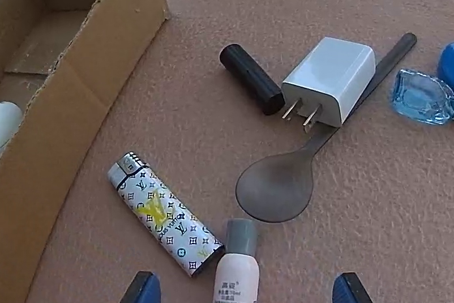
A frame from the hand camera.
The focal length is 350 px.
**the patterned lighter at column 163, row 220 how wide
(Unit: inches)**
Probably around 0.9 in.

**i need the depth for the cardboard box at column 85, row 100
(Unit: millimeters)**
Around 192 mm.

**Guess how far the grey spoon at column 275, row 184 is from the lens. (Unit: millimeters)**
Close to 180 mm.

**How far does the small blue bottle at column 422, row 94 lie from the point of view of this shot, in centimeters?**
The small blue bottle at column 422, row 94 sits about 17.2 cm away.

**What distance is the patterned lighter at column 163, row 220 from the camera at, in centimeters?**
Somewhere near 17.7 cm.

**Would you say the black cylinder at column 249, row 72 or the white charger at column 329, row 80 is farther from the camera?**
Looks like the black cylinder.

